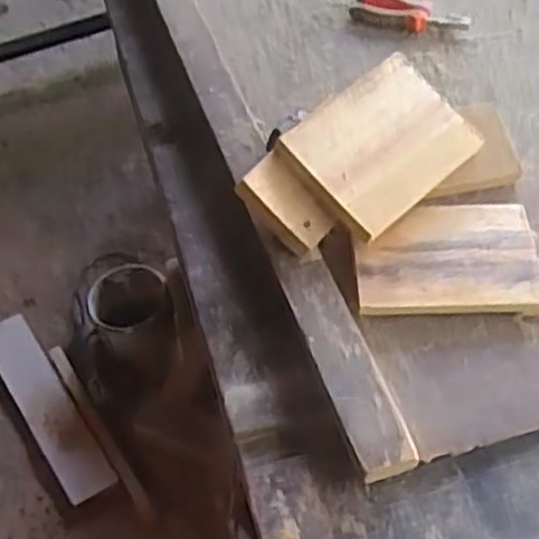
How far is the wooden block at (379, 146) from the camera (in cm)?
80.5
